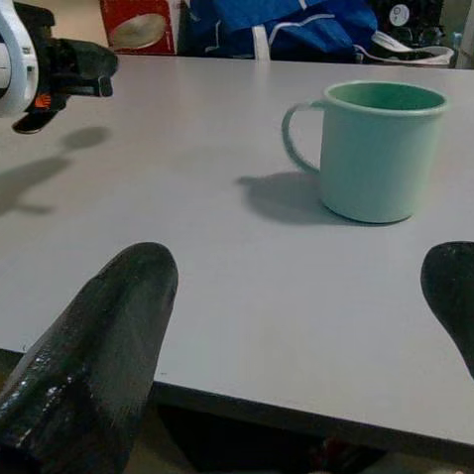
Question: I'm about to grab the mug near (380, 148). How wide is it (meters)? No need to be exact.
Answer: around 0.08 meters

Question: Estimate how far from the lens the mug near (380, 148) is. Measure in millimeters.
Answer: around 246 millimeters

